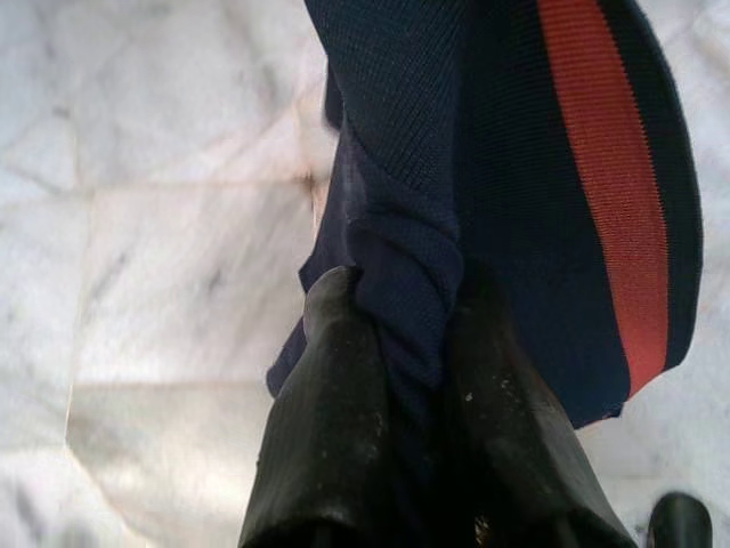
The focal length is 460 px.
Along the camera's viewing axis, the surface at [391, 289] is sixty-eight millimetres out.
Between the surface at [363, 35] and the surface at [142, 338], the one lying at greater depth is the surface at [142, 338].
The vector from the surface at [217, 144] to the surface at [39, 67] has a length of three hundred ninety-two millimetres.
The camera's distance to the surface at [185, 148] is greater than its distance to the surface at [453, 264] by six hundred eighty-six millimetres.
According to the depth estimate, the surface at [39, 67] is eight hundred twenty-four millimetres from the camera.
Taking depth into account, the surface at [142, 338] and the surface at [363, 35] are six hundred ninety-four millimetres apart.
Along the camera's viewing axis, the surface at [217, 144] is seven hundred fifty-two millimetres out.
